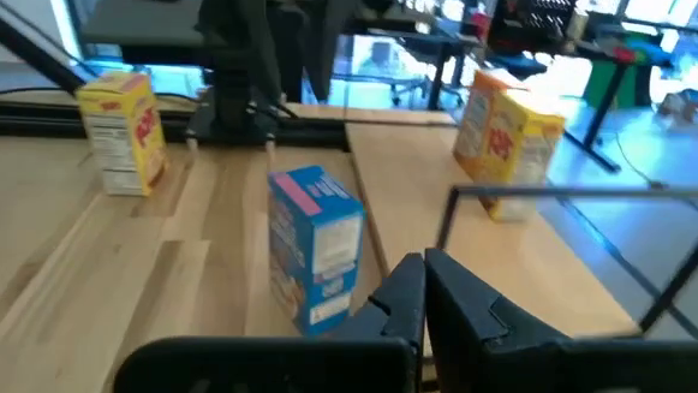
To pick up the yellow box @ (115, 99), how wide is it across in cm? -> 7.5
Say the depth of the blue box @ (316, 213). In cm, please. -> 26.2
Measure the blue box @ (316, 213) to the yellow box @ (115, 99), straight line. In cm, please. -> 27.4
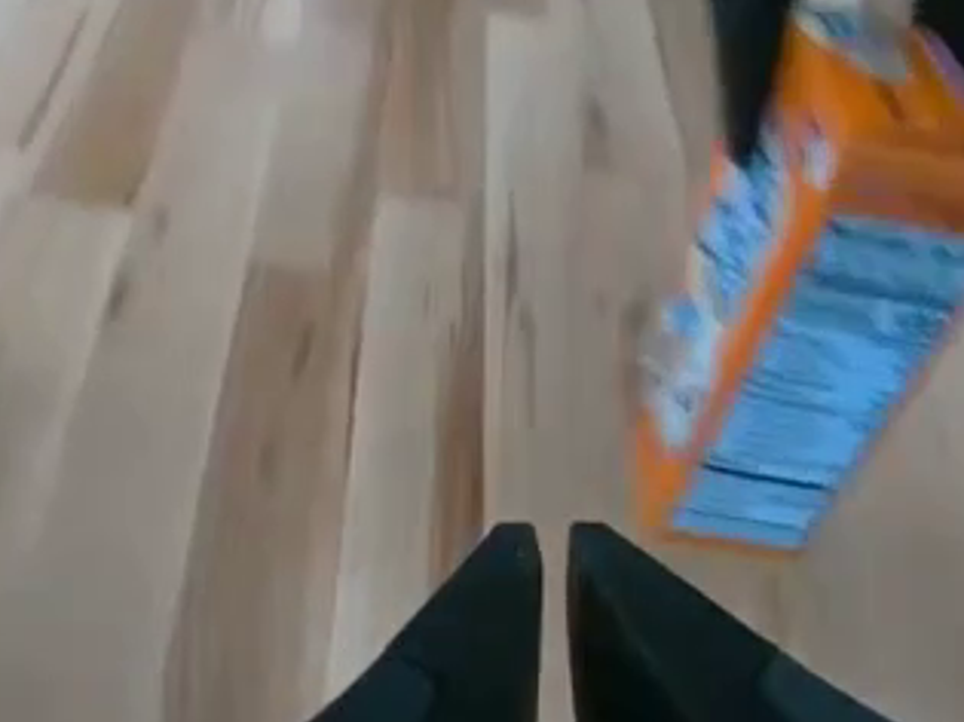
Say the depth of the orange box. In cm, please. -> 20.1
